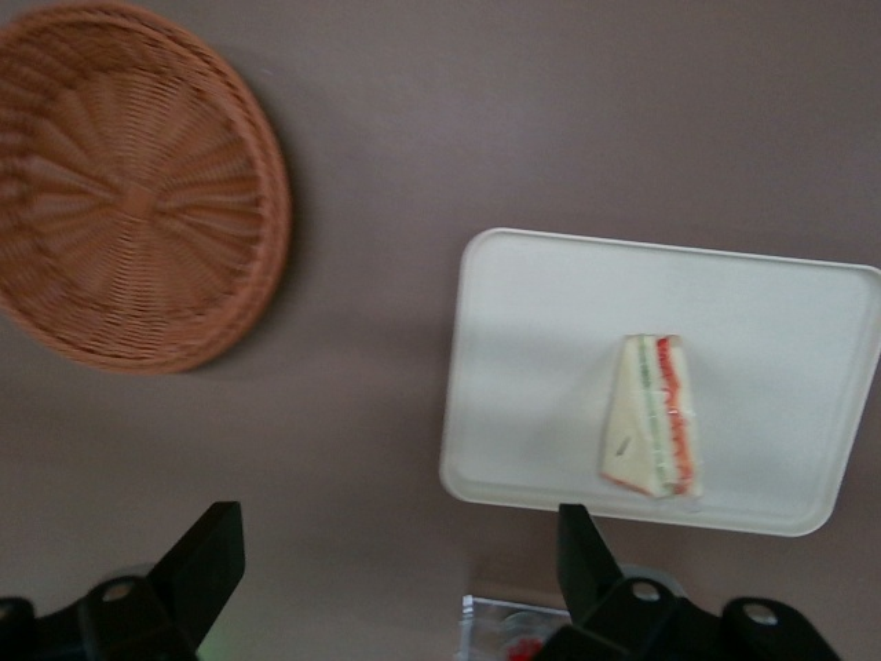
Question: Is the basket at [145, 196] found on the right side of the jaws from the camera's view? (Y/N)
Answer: N

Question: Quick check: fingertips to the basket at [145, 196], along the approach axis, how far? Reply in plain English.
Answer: Depth-wise, along the approach, the basket at [145, 196] lies in front of the fingers by 333 millimetres.

